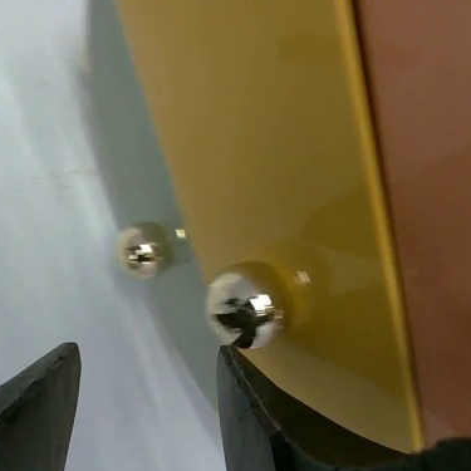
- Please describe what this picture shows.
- Two dark gripper fingers are positioned near shiny metallic knobs, one on a glossy yellow panel and one on a pale grey-white surface, with a reddish-brown surface at the right.
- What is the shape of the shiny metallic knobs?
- Round, approximately spherical
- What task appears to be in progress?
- Apparently reaching to grasp a knob
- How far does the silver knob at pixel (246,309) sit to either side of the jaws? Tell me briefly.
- Just about 2.6 cm to the right.
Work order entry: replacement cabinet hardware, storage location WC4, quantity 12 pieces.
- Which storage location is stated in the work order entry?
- WC4
